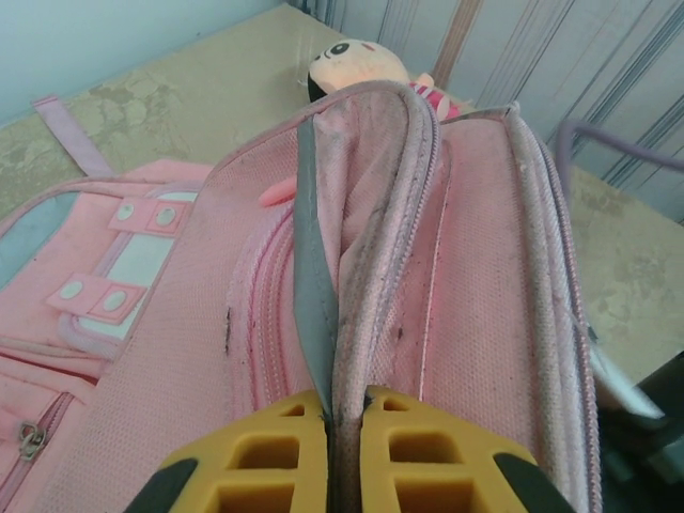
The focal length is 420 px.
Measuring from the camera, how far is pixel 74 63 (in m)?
0.487

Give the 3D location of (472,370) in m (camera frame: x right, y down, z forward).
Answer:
(0.032, 0.027, 0.097)

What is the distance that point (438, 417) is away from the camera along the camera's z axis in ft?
0.244

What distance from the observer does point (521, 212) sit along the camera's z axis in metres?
0.114

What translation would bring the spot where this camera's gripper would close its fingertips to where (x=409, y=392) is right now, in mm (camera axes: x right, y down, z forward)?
(16, -1, 6)

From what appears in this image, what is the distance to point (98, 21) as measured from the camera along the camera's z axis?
1.587 feet

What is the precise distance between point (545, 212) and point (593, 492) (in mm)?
65

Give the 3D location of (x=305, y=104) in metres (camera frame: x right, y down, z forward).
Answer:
(-0.040, -0.185, 0.515)

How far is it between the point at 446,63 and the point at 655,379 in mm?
576

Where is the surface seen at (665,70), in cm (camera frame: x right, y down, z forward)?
(38.8, -21.8, 48.9)

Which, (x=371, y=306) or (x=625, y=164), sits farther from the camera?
(x=625, y=164)

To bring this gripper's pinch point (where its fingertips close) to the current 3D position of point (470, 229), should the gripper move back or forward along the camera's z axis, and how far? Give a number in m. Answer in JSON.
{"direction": "forward", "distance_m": 0.027}

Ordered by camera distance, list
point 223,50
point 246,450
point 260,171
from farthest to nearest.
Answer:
1. point 223,50
2. point 260,171
3. point 246,450

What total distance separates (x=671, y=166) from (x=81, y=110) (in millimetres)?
722

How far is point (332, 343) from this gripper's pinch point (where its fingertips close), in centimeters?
1.4

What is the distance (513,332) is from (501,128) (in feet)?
0.237

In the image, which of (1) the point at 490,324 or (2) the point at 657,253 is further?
(2) the point at 657,253

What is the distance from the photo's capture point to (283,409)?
0.080 m

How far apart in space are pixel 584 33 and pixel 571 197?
0.205 metres

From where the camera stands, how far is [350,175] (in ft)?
0.516

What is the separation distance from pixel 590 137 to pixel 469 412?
615mm

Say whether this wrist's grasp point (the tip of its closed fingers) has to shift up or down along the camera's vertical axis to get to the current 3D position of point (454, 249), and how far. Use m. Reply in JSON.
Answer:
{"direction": "up", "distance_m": 0.035}

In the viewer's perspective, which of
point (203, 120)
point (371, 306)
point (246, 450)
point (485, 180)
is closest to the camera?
point (246, 450)

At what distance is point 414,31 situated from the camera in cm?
63.1

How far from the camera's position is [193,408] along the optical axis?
0.160 metres

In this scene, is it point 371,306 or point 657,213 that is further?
point 657,213

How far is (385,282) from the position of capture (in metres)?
0.096
